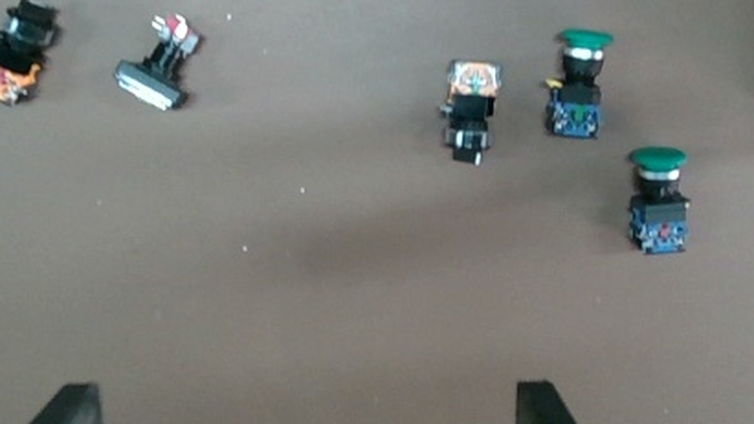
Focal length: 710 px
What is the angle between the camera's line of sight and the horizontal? About 74°.
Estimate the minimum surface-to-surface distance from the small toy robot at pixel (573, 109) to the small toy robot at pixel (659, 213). About 35 mm.
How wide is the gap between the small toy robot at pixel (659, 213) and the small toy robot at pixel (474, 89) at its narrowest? About 108 mm.
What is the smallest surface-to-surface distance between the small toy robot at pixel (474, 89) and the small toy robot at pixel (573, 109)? About 34 mm.
